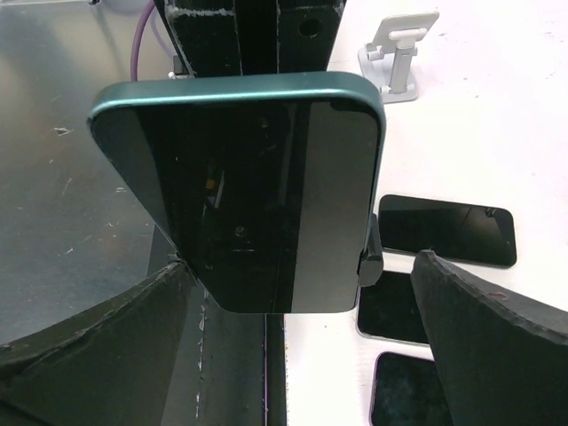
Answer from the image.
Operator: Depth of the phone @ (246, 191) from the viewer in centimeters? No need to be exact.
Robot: 12 centimeters.
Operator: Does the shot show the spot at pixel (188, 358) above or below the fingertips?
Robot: Below.
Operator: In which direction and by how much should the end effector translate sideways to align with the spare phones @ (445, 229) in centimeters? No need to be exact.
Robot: Right: 16 centimeters.
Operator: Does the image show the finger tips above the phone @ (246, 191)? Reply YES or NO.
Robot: NO.
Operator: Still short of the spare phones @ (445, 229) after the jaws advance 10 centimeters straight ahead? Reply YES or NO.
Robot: YES.
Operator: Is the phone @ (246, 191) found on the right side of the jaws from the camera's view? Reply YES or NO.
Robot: NO.
